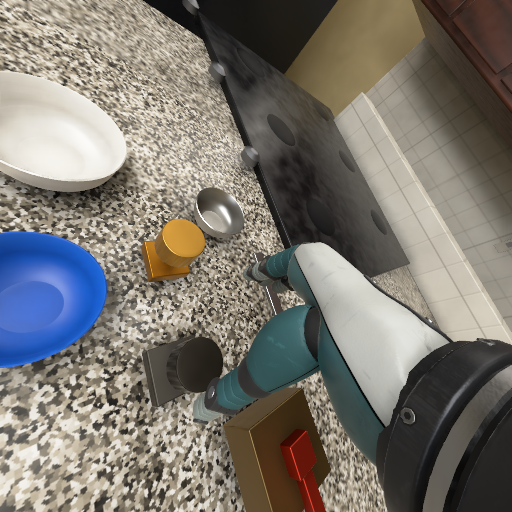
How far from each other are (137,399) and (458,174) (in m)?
2.13

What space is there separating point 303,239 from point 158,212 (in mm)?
316

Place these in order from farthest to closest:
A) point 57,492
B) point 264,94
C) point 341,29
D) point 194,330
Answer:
1. point 341,29
2. point 264,94
3. point 194,330
4. point 57,492

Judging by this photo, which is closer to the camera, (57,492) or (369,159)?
(57,492)

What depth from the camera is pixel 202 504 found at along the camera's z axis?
0.770 ft

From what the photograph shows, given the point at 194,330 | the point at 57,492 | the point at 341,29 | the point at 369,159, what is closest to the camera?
the point at 57,492

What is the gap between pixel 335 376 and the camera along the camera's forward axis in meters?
0.07

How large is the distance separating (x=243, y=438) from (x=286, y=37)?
2.14m

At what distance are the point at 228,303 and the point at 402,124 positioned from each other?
2.15 meters

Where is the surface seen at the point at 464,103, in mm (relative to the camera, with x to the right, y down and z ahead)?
(1391, -1018, 1513)

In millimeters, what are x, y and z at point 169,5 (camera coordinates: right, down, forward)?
(-463, -1342, 1215)

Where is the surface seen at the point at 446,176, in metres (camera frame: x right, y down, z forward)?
(1.348, -0.563, 1.605)

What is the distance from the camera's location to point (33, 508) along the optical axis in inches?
6.79

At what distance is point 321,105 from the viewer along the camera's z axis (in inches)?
44.83

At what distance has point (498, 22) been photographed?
1005mm

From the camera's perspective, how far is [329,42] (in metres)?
2.17

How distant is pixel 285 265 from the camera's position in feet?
0.51

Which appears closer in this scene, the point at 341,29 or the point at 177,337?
the point at 177,337

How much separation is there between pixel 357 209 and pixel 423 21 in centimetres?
157.6

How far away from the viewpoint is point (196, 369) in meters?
0.20

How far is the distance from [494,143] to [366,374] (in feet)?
7.01

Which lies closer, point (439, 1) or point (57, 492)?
point (57, 492)

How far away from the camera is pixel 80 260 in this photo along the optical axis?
0.739 ft
